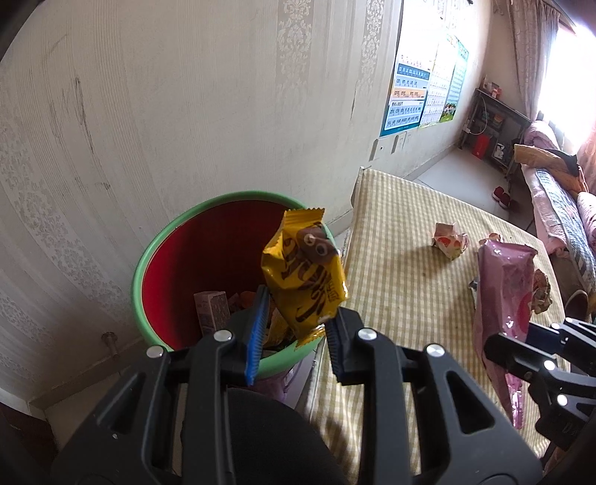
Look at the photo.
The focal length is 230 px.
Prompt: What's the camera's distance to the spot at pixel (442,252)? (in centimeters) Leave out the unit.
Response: 30.6

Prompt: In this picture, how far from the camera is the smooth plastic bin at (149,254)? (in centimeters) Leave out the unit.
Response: 25.1

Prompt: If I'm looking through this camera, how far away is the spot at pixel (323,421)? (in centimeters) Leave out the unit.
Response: 14.9

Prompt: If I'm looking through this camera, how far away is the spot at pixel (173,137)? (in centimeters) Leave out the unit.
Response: 30.8

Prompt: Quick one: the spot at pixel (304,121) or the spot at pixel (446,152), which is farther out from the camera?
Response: spot at pixel (446,152)

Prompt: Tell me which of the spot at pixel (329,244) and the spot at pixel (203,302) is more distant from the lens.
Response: spot at pixel (203,302)

